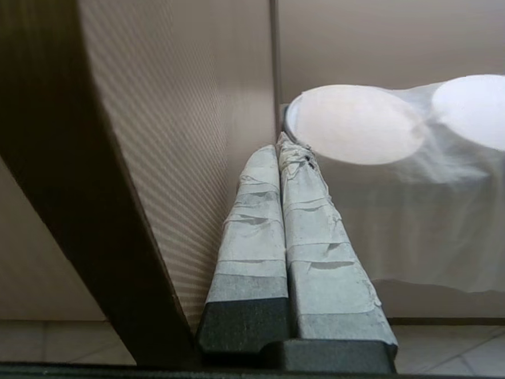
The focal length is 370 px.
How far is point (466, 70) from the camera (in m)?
0.816
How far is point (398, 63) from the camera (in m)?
0.820
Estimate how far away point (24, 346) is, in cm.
92.7
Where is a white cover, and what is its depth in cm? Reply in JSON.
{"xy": [476, 214], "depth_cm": 60.7}
